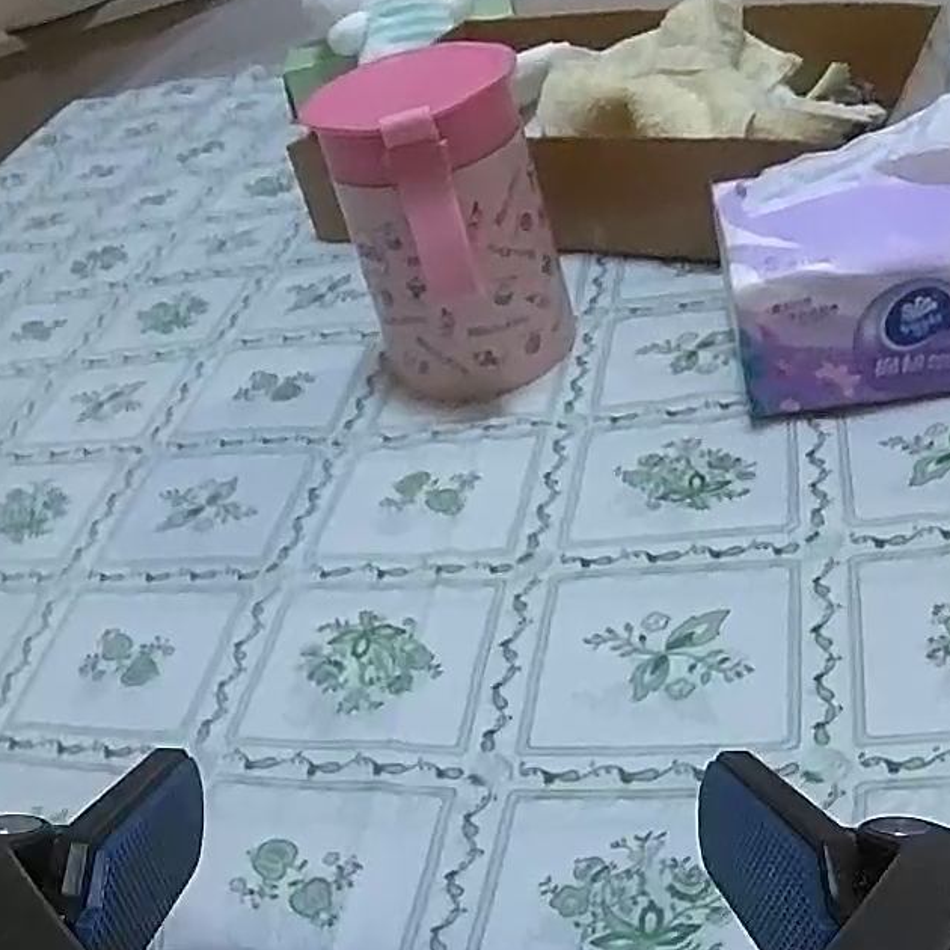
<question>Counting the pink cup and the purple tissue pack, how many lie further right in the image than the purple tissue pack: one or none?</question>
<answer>none</answer>
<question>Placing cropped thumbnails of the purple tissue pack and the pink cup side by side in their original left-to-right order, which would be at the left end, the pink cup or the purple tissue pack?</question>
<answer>the pink cup</answer>
